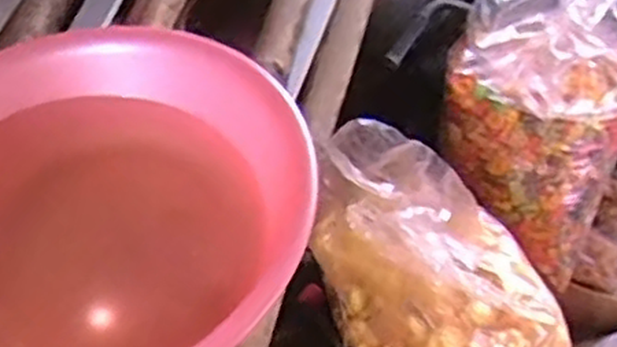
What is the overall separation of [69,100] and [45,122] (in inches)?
1.30

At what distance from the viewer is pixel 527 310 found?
131.1 centimetres

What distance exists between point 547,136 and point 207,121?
0.864m

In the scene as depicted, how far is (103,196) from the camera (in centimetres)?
78.3

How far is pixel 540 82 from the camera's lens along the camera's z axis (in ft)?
4.648

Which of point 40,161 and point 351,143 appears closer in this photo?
point 40,161

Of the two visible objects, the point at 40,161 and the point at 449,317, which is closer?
the point at 40,161

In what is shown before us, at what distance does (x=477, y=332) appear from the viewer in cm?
129.7

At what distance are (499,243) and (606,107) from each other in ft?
1.088

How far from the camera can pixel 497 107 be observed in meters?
1.472

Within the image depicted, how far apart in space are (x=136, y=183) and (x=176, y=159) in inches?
1.81

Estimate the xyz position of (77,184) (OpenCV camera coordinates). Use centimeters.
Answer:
(-22.4, 1.1, 77.7)

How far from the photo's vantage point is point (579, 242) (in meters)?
1.623

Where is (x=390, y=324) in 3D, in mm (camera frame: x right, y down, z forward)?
(138, 255, 1335)

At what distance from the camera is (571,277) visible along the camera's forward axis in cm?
163.1

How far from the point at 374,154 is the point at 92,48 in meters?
0.545

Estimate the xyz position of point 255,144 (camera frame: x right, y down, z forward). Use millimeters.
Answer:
(-52, -28, 783)

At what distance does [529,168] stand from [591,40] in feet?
0.966

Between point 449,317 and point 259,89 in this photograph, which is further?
point 449,317

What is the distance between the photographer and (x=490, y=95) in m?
1.466

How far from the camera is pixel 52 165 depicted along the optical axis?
77.3cm
